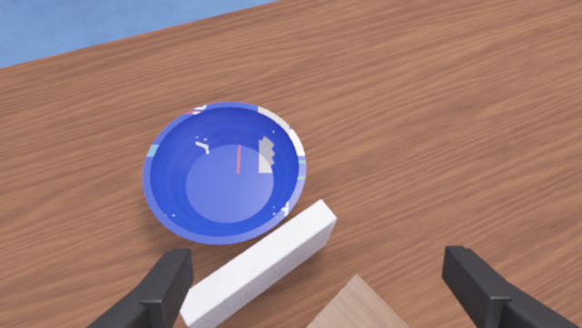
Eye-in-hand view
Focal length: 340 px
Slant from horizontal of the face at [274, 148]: 51 deg
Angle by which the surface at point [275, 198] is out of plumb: 41 deg
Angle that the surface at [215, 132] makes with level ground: 50 deg
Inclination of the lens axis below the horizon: 61 deg
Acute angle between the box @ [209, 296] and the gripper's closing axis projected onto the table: 36 deg
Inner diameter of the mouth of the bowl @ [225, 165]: 4 inches
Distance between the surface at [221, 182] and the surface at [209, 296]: 4 inches
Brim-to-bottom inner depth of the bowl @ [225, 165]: 1 inch
